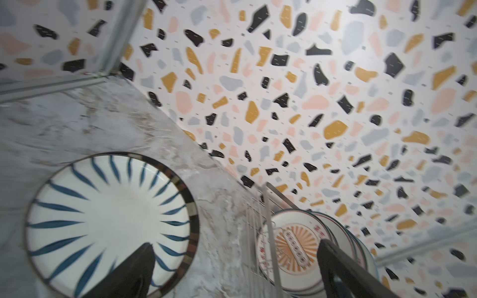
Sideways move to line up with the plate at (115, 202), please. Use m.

Looks like 0.174 m to the left.

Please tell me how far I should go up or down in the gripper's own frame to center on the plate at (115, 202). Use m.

Move the gripper 0.078 m down.

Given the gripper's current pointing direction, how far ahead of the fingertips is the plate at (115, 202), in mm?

Close to 125 mm.

